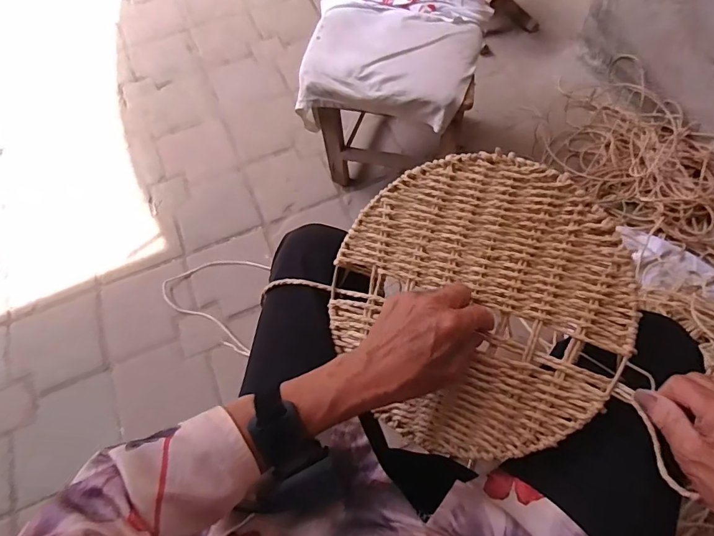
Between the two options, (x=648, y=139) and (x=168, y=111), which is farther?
(x=168, y=111)

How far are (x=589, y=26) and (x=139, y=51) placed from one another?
136.6 cm

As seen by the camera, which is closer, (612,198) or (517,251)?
(517,251)

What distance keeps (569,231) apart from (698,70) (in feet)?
3.175

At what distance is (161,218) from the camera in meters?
1.181

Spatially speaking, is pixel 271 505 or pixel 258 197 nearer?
pixel 271 505

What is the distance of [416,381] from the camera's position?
0.355m

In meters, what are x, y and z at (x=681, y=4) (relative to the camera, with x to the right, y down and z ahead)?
(0.727, -0.589, 0.948)

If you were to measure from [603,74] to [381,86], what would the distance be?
82.3 centimetres

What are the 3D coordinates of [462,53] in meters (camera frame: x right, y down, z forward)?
(0.207, -0.416, 0.853)

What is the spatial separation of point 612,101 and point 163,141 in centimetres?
128.3

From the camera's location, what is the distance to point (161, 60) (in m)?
1.441

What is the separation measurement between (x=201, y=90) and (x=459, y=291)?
1233mm

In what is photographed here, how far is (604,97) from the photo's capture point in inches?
48.61

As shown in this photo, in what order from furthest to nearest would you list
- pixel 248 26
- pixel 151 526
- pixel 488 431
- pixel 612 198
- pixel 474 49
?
pixel 248 26 → pixel 612 198 → pixel 474 49 → pixel 488 431 → pixel 151 526

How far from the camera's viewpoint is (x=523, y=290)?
1.324ft

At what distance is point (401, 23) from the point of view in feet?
2.949

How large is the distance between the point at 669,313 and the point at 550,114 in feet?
1.933

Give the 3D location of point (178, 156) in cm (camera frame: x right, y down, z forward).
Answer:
(-49.4, -31.0, 127.5)

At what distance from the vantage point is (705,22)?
919mm

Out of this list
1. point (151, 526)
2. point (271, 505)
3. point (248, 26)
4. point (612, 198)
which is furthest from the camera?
point (248, 26)

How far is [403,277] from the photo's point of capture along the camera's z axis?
44.1cm

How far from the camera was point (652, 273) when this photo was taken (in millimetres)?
986
